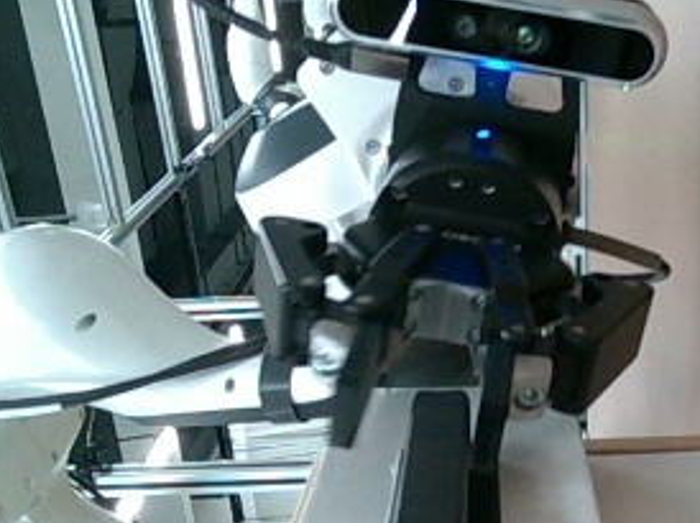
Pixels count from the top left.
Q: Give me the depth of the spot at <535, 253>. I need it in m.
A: 0.312 meters
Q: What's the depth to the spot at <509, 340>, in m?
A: 0.263 meters
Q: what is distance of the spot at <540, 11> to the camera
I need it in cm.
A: 30.6 centimeters
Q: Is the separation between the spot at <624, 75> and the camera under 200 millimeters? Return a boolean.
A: false
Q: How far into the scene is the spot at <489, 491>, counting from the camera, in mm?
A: 216 millimeters
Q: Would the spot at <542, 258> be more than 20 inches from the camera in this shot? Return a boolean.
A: false
